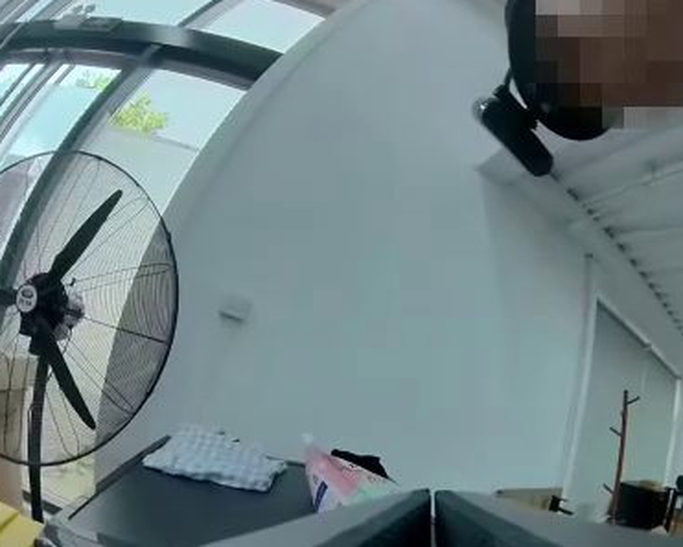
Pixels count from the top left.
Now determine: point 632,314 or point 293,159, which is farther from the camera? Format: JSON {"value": "point 632,314"}
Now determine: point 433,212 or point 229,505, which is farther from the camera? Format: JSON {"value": "point 433,212"}
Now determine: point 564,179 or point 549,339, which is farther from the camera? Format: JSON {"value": "point 564,179"}
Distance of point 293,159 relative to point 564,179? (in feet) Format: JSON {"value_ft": 5.7}
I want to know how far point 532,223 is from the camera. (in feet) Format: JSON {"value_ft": 5.0}
